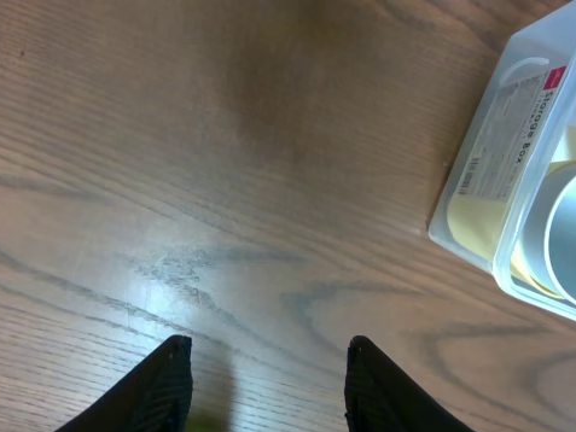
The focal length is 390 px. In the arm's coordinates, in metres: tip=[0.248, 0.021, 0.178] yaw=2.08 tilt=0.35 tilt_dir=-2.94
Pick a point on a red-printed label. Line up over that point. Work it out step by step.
Red-printed label: at (556, 74)
Going straight down, the gripper lands at: (231, 234)
Gap right in the picture ≈ 0.167 m
Gap up in the picture ≈ 0.099 m
Picture right, in the arm's axes = (cos(yaw), sin(yaw)) = (cos(2.08), sin(2.08)) = (-0.487, 0.873)
Picture up, in the arm's axes = (-sin(yaw), cos(yaw)) = (-0.873, -0.487)
Move = gap right · picture right + gap up · picture up = 0.167 · (-0.487, 0.873) + 0.099 · (-0.873, -0.487) = (-0.168, 0.098) m
Target = tip + move = (0.248, 0.021) + (-0.168, 0.098) = (0.080, 0.119) m
Length of the move = √((-0.168)² + 0.098²) = 0.194 m
Lined up before the move (within 0.02 m)? 0.194 ≥ 0.02, so no
